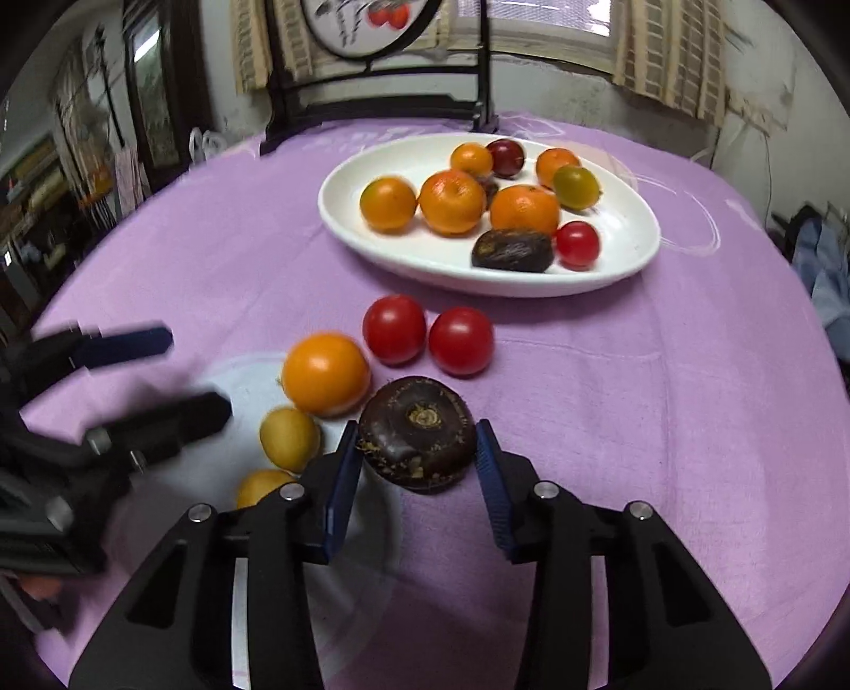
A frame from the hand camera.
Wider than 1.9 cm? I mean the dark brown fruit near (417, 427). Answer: Yes.
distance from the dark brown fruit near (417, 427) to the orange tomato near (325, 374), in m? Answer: 0.040 m.
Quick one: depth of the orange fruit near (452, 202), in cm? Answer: 18.7 cm.
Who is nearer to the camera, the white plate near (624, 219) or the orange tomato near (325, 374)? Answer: The orange tomato.
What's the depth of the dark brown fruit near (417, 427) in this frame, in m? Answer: 0.109 m.
